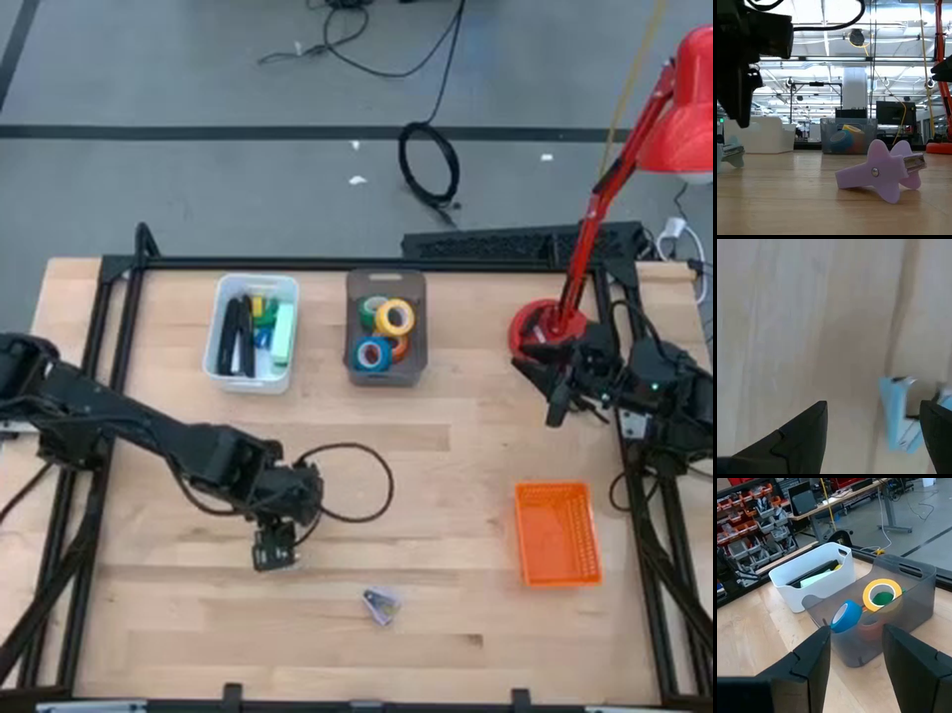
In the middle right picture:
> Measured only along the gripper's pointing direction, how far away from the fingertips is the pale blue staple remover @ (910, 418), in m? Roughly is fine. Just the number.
0.04
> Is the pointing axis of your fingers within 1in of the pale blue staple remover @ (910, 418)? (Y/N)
N
